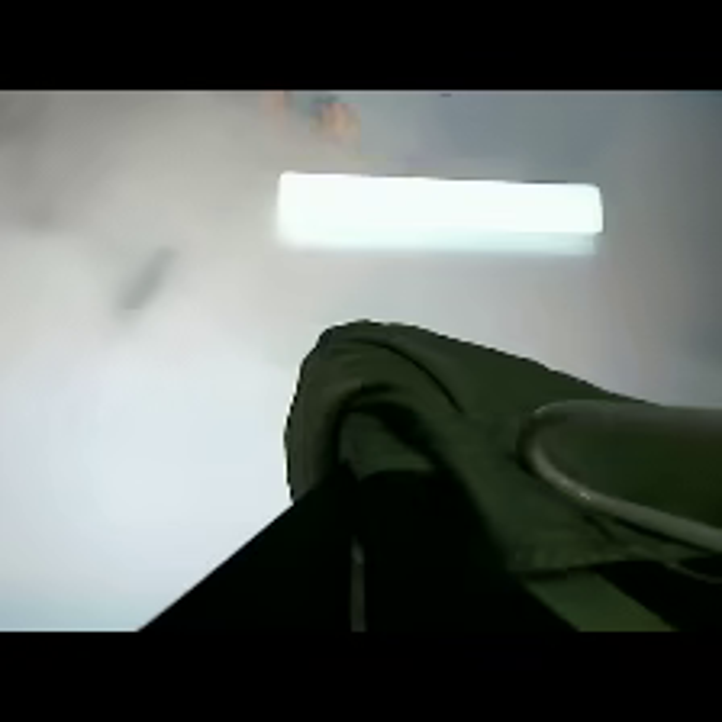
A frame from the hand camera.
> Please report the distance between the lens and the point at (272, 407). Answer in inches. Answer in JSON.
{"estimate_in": 14.4}
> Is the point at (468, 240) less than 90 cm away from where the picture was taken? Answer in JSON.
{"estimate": true}
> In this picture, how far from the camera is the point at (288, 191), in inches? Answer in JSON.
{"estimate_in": 15.0}
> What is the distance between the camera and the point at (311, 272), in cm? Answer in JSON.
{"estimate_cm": 37.7}
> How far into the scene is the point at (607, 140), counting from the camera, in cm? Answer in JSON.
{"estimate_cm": 41.2}
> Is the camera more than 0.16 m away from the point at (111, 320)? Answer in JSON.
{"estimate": true}
